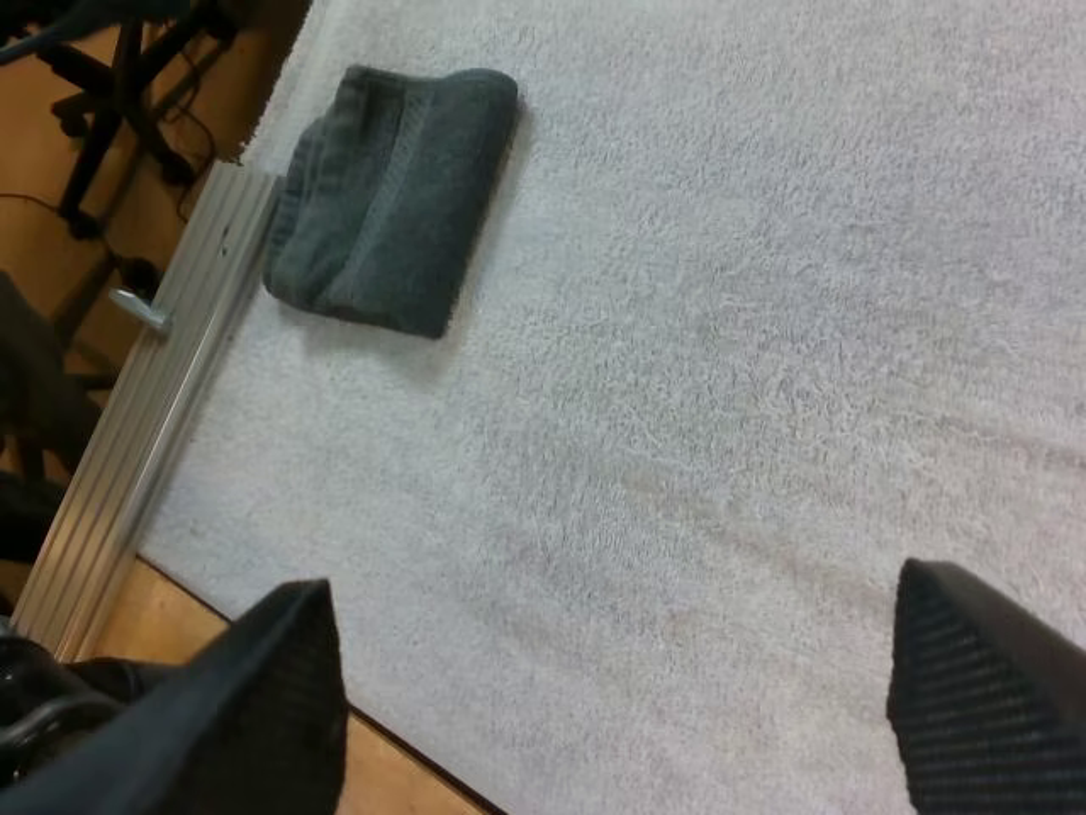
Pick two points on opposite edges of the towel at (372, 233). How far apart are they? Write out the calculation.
Real span ≈ 14.3 cm
Opposite edges: (345, 317), (423, 80)
Span in the image = √((423 - 345)² + (317 - 80)²) = 250 px
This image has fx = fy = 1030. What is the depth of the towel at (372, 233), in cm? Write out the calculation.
Distance = focal length × real span / span in the image = 1030 × 14.3 / 250 = 58.9 cm
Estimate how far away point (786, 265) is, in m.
0.452
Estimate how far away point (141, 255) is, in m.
2.193
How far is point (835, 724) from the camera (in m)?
0.381
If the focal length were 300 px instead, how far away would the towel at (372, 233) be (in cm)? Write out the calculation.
Distance = focal length × real span / span in the image = 300 × 14.3 / 250 = 17.2 cm
